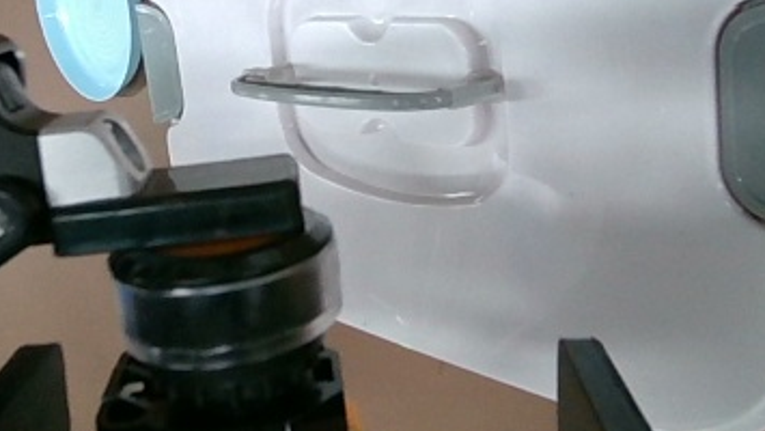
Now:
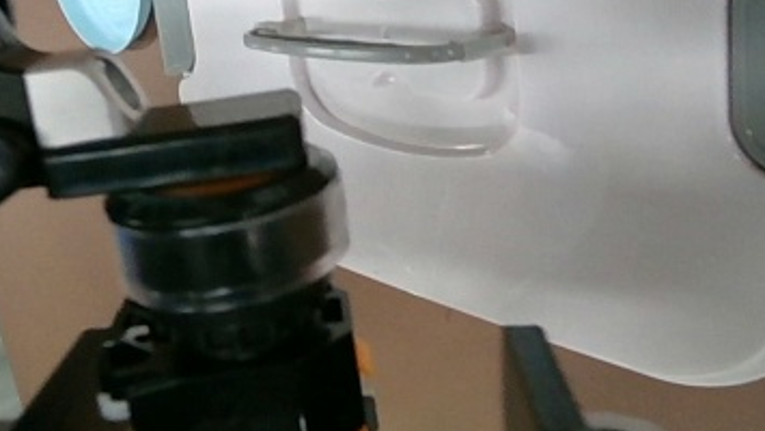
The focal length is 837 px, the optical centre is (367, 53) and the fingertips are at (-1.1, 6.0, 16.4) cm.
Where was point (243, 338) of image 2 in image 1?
[239, 395]
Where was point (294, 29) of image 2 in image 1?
[282, 75]
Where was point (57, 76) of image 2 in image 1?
[67, 137]
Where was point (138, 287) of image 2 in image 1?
[138, 344]
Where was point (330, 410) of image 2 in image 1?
out of view
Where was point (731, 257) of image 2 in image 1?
[725, 307]
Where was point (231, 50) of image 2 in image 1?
[220, 97]
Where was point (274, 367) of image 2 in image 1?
[267, 425]
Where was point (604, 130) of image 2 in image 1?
[594, 177]
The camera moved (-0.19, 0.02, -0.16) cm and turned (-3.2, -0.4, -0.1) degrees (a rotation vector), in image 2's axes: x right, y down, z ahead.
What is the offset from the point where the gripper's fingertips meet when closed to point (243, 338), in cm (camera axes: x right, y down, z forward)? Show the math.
Same point in image 1: (239, 395)
Lens distortion: small
With the camera's turn undone = (239, 395) rotated by (3.2, 0.4, 0.1) degrees = (247, 341)
Shift in x = 247 - 243 = 4 px, too small to triangulate
Depth by eye: about 14.7 cm
Right of the camera = (x - centre x) * depth / focal length = (243 - 367) * 14.7 / 837 = -2.2 cm
Down from the camera = (y - centre y) * depth / focal length = (338 - 53) * 14.7 / 837 = 5.0 cm
Offset = (right, down, depth) - fingertips = (-2.2, 5.0, 14.7) - (-1.1, 6.0, 16.4) = (-1.1, -1.0, -1.7) cm
Between the fingers? maybe
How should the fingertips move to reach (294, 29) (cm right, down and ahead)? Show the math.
Same point in image 1: (282, 75)
Lens distortion: small
With the camera's turn undone = (282, 75) rotated by (3.2, 0.4, 0.1) degrees = (288, 28)
Shift in x = 288 - 294 = -6 px, too small to triangulate
Depth by eye: about 35.7 cm
Right of the camera = (x - centre x) * depth / focal length = (294 - 367) * 35.7 / 837 = -3.1 cm
Down from the camera = (y - centre y) * depth / focal length = (29 - 53) * 35.7 / 837 = -1.0 cm
Offset = (right, down, depth) - fingertips = (-3.1, -1.0, 35.7) - (-1.1, 6.0, 16.4) = (-2.0, -7.0, 19.3) cm
Between the fingers? no
